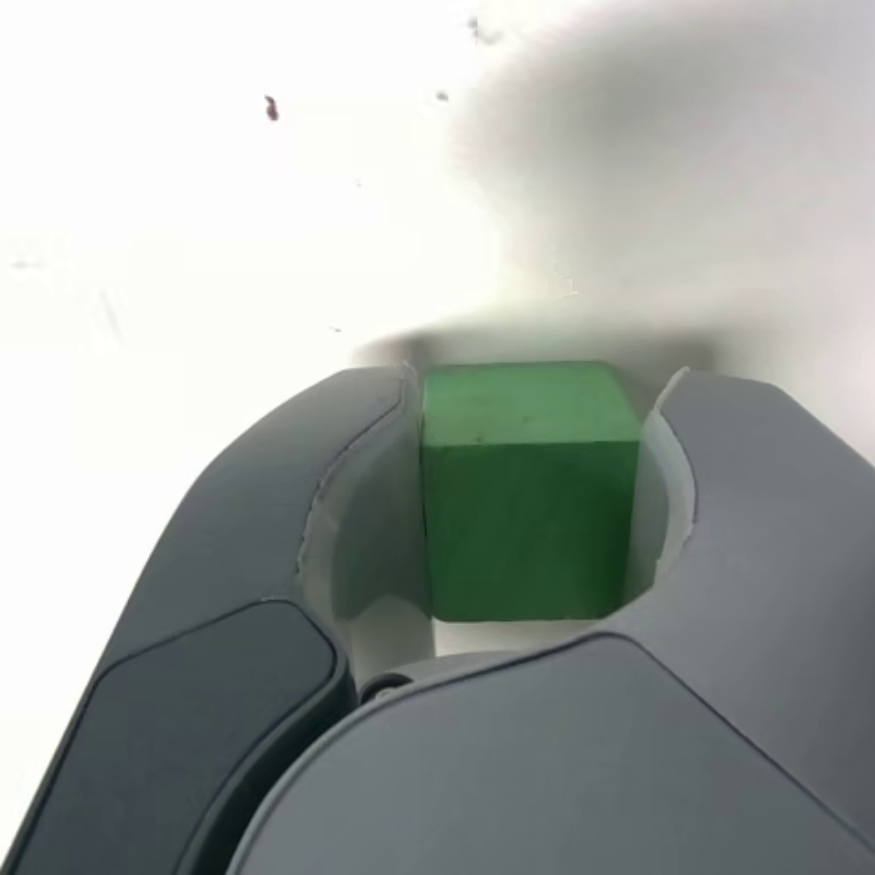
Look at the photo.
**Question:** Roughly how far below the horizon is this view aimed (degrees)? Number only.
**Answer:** 64

